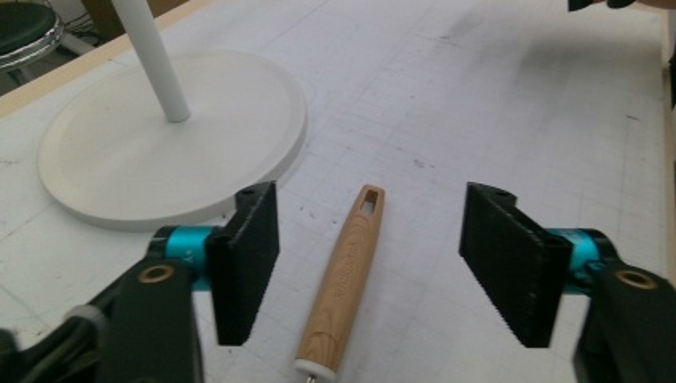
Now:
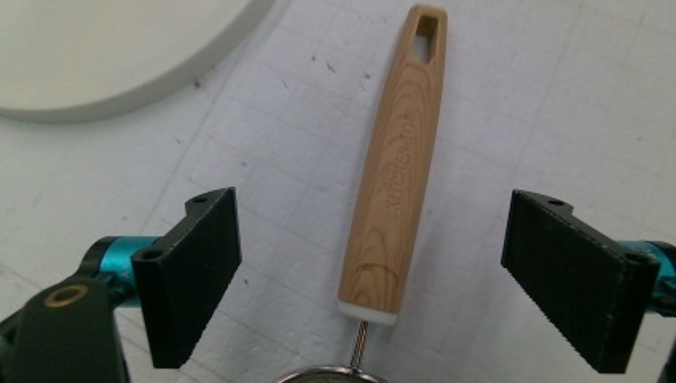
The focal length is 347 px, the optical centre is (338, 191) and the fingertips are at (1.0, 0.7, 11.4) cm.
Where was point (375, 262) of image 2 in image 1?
[323, 330]
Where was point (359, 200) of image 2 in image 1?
[317, 294]
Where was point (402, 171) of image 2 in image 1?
[347, 275]
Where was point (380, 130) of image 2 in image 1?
[336, 251]
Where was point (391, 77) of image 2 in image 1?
[347, 222]
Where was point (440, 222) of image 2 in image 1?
[374, 318]
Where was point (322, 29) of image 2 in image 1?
[309, 192]
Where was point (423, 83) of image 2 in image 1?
[365, 226]
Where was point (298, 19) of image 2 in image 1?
[295, 186]
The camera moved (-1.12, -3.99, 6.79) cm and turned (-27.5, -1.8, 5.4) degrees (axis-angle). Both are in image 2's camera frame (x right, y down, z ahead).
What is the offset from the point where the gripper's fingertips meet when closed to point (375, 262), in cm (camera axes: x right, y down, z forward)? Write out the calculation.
Same point in image 1: (323, 330)
Lens distortion: small
With the camera's turn undone = (323, 330) rotated by (27.5, 1.8, -5.4) degrees = (339, 157)
Parallax in y = 157 - 262 = -105 px
Pixels from centre = 157 - 191 = -34 px
Depth = (focal length · move down - pixels from centre · move ahead) / parallax = (347 · (-3.99) - (-34) · 6.79) / (-105) = (-1384.53 - (-230.86)) / (-105) = -1153.67 / (-105) = 11.0 cm
Right of the camera = (x - centre x) · depth / focal length = (375 - 338) · 11.0 / 347 = 1.2 cm
Down from the camera = (y - centre y) · depth / focal length = (262 - 191) · 11.0 / 347 = 2.3 cm
From the fingertips = (right, down, depth) - fingertips = (1.2, 2.3, 11.0) - (1.0, 0.7, 11.4) = (0.2, 1.6, -0.4) cm
If I closed now, would that point be between the fingertips? maybe
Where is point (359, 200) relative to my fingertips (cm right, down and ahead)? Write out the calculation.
Same point in image 1: (317, 294)
Lens distortion: small
With the camera's turn undone = (317, 294) rotated by (27.5, 1.8, -5.4) degrees = (330, 125)
Parallax in y = 125 - 200 = -75 px
Pixels from centre = 125 - 191 = -66 px
Depth = (focal length · move down - pixels from centre · move ahead) / parallax = (347 · (-3.99) - (-66) · 6.79) / (-75) = (-1384.53 - (-448.14)) / (-75) = -936.39 / (-75) = 12.5 cm
Right of the camera = (x - centre x) · depth / focal length = (359 - 338) · 12.5 / 347 = 0.8 cm
Down from the camera = (y - centre y) · depth / focal length = (200 - 191) · 12.5 / 347 = 0.3 cm
From the fingertips = (right, down, depth) - fingertips = (0.8, 0.3, 12.5) - (1.0, 0.7, 11.4) = (-0.2, -0.4, 1.1) cm
If I closed now, would that point be between the fingertips? maybe
